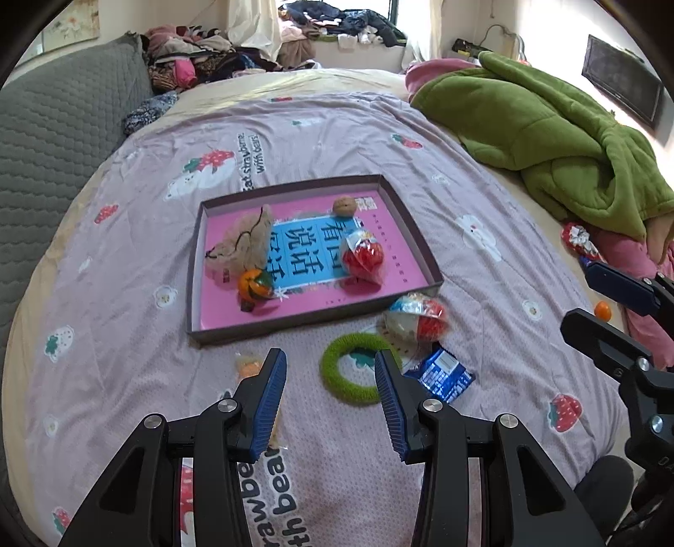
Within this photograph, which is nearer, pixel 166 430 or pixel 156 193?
pixel 166 430

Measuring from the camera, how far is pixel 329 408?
23.0 cm

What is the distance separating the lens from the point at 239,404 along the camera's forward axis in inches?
3.05

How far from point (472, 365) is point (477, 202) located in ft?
1.047

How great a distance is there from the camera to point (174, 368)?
0.803 feet

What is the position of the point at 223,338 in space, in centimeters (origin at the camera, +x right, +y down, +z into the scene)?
(-12.3, 5.6, 27.0)

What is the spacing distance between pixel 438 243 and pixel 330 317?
0.659 feet

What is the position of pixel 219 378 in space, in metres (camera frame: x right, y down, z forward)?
(-0.120, 0.096, 0.247)

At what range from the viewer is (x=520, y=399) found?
0.224 meters

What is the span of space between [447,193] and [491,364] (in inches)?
12.40

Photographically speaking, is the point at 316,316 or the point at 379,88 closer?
the point at 316,316

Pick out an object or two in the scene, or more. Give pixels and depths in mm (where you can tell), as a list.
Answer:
- beige pouch (247,244): 291 mm
- green ring (352,373)
- shallow pink-lined box tray (421,253): 329 mm
- blue snack packet (447,375): 231 mm
- green quilt (548,135)
- walnut (344,206): 362 mm

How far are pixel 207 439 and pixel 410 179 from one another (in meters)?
0.495

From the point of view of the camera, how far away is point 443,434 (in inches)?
2.49

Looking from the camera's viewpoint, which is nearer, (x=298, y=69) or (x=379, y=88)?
(x=379, y=88)

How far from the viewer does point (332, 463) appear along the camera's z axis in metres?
0.198

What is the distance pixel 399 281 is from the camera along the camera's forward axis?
0.319 metres

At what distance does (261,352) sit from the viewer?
26.3 centimetres
